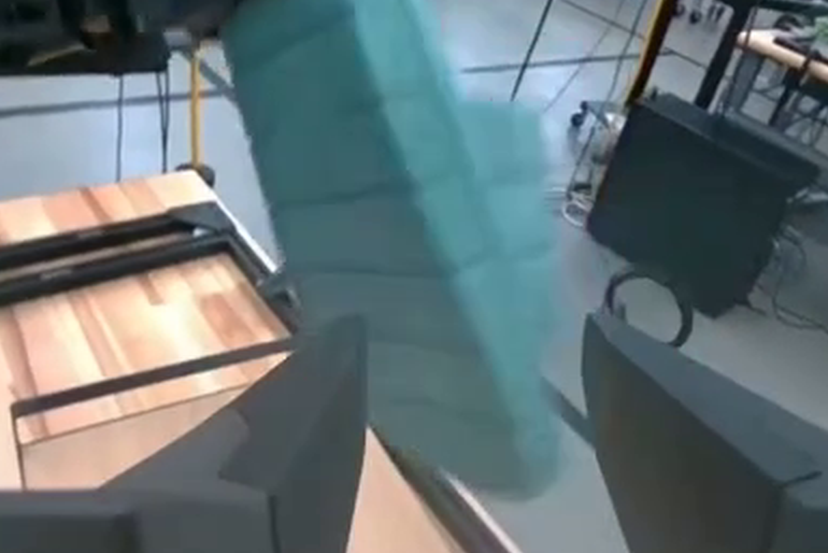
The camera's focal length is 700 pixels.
**What's the camera depth reading for the inner teal slide?
A) 64 mm
B) 200 mm
C) 137 mm
D) 94 mm**
B)

**From the wrist camera, does the inner teal slide show up left or right of the gripper?
A) left
B) right**
A)

